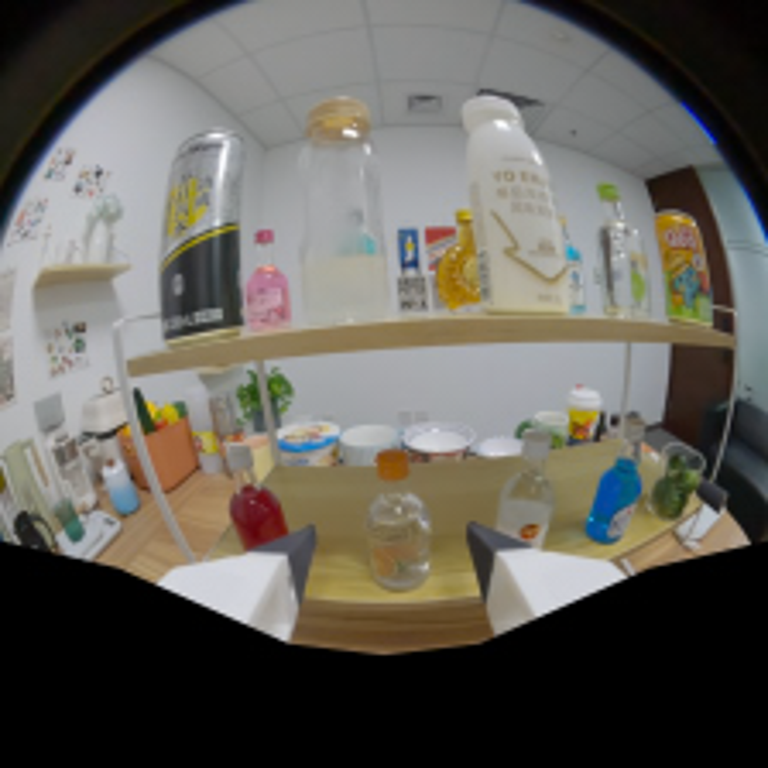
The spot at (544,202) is 230 mm above the shelf.
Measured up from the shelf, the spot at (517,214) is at 222 mm.
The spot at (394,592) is 0 mm above the shelf.
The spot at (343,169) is 251 mm above the shelf.
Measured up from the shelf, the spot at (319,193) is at 238 mm.
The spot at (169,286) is 206 mm above the shelf.
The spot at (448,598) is 0 mm above the shelf.
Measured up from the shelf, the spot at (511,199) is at 231 mm.
